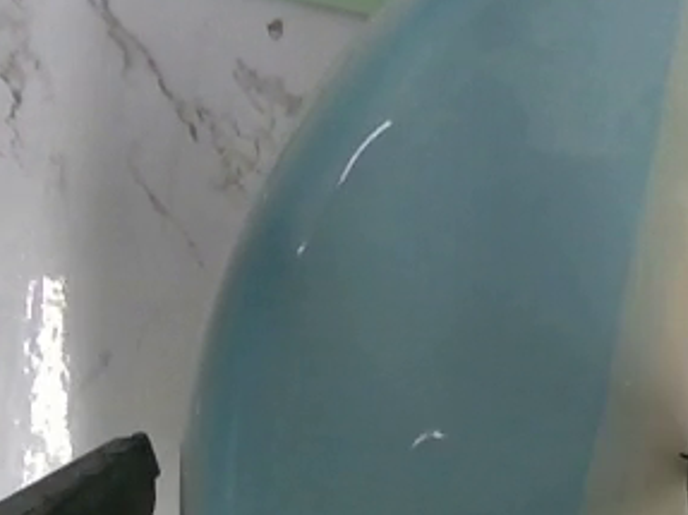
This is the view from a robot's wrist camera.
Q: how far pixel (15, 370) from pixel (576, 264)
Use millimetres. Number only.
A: 106
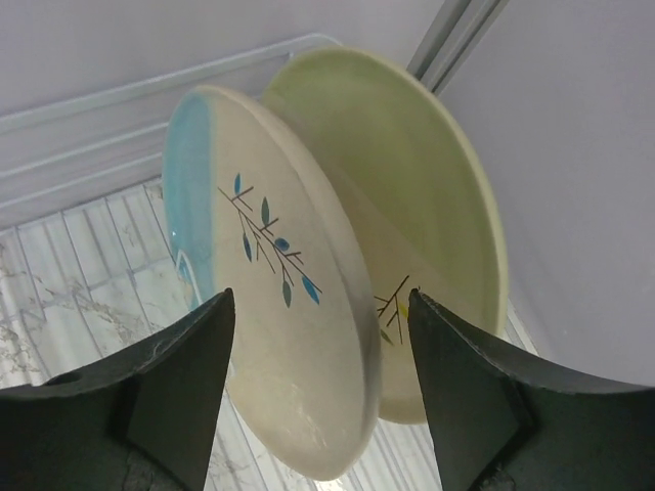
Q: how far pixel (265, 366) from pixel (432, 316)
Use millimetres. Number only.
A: 124
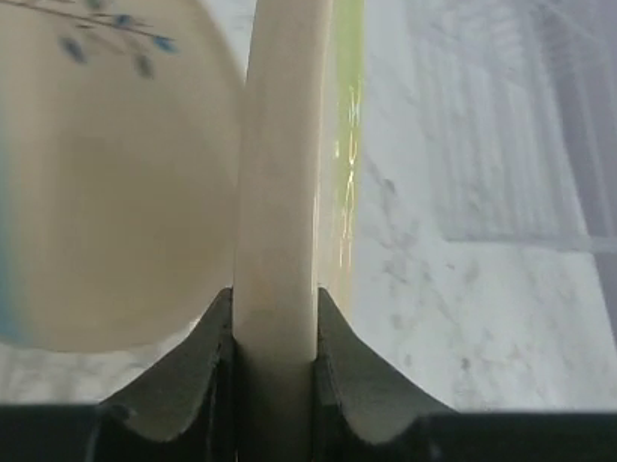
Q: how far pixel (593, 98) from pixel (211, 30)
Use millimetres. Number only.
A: 657
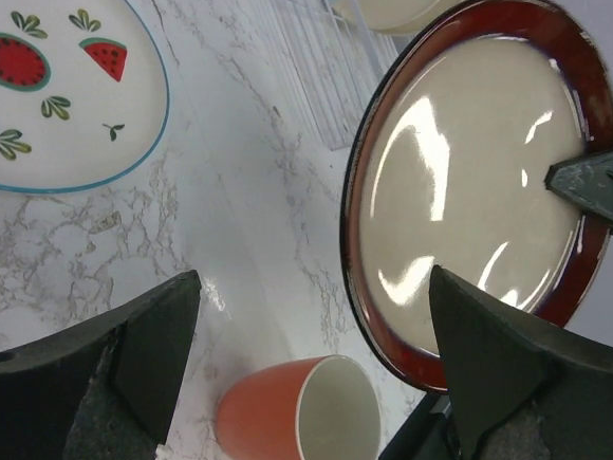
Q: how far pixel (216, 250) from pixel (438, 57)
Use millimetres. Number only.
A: 241
